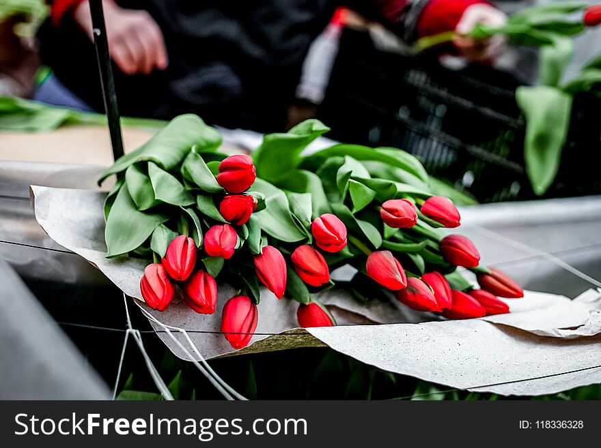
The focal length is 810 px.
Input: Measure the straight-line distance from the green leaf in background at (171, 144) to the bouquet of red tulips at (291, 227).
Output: Approx. 15.3 centimeters
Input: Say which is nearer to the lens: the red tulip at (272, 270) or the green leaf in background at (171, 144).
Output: The red tulip
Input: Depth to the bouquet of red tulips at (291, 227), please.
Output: Approx. 73.9 centimeters
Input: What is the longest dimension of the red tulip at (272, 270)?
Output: Approx. 4.6 centimeters
